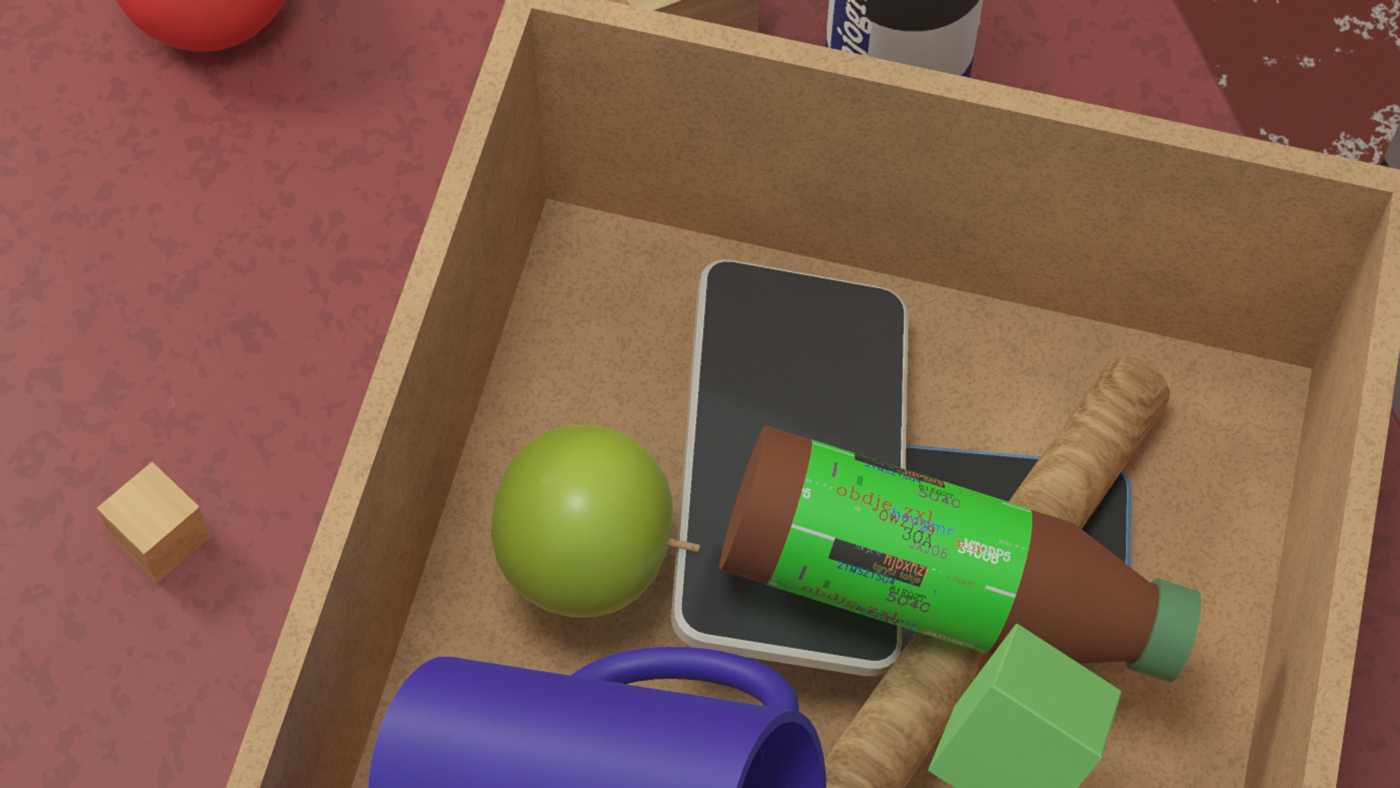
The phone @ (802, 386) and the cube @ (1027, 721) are 19.2 cm apart.
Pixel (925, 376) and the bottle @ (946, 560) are 14.7 cm apart.
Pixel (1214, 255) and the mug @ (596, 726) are 29.6 cm apart.
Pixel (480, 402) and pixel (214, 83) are 17.3 cm apart.
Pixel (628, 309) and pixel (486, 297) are 6.7 cm apart.
